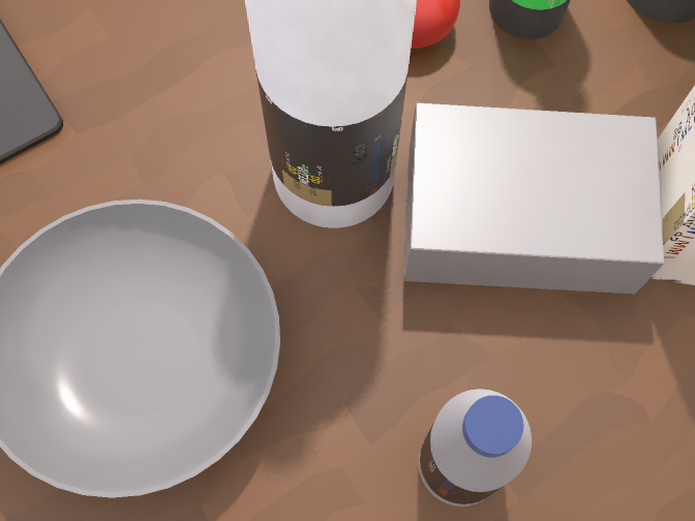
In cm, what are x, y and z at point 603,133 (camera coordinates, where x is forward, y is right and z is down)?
(63.2, 17.1, -8.5)

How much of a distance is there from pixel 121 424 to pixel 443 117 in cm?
29.2

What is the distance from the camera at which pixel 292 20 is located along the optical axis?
453mm

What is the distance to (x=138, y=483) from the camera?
0.586m

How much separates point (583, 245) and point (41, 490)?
1.247 feet

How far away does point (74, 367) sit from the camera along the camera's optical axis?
0.640 metres

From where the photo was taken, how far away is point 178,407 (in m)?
0.631

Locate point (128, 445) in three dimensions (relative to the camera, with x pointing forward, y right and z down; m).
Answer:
(0.619, -0.140, 0.118)

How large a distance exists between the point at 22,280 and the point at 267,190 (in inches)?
6.94

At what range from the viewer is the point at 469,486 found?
0.518 meters

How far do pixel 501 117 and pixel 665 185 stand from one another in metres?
0.118

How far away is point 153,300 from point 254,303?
2.98 inches

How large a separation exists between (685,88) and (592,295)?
0.187 m

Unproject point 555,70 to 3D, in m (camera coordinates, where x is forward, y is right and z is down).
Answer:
(0.723, 0.159, -0.145)

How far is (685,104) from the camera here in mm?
609

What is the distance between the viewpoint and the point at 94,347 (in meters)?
0.645

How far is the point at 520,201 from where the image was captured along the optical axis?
0.615 m

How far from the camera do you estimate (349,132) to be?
0.542 metres
